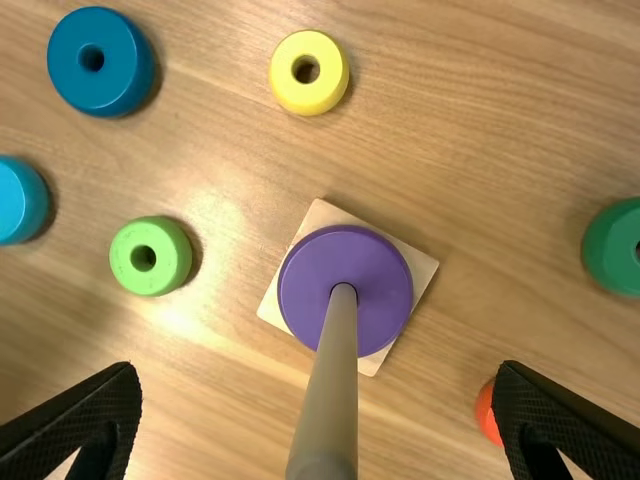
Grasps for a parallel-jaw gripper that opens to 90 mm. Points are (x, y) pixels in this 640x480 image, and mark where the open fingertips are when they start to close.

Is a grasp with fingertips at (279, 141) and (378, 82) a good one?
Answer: No

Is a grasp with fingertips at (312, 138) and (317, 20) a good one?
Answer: Yes

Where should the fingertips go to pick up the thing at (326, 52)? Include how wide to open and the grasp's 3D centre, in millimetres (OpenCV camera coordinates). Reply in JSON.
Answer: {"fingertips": [[260, 102], [363, 56]], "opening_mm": 69, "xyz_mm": [-1, -100, 240]}

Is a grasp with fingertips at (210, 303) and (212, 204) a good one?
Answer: No

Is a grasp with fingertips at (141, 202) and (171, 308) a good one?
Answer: Yes

